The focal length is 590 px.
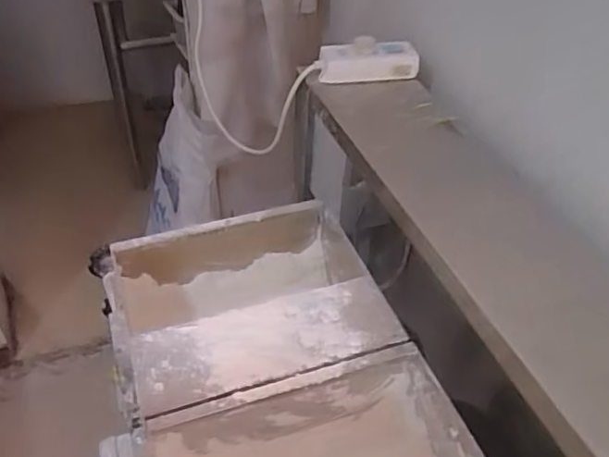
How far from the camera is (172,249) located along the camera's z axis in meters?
0.741

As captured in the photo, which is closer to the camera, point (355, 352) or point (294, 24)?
point (355, 352)

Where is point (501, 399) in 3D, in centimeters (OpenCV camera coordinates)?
(30.6, 26.6, 91.5)

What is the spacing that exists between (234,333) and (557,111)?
1.520ft

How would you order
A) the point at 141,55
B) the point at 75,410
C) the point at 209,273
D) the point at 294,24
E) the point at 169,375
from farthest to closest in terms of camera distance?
the point at 141,55
the point at 75,410
the point at 294,24
the point at 209,273
the point at 169,375

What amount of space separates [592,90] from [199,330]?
1.732 feet

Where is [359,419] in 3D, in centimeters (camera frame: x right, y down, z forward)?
(6.4, 22.3, 68.3)

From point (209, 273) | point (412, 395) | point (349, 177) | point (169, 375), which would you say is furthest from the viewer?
point (349, 177)

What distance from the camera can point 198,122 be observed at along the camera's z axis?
4.441 feet

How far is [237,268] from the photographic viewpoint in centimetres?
83.4

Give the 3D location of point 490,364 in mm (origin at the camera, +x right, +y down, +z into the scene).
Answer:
(398, 290, 1255)

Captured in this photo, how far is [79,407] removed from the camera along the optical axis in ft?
5.335

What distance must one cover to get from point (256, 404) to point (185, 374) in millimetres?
77

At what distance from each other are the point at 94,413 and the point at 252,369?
48.42 inches

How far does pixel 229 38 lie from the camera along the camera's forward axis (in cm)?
119.1

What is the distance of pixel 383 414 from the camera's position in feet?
2.203

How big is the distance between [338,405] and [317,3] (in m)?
0.851

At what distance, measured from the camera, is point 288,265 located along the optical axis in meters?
0.839

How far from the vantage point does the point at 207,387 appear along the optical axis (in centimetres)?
56.8

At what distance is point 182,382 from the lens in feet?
1.871

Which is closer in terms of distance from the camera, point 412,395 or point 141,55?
point 412,395

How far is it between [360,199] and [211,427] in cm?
47.4

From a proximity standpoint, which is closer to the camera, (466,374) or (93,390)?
(466,374)
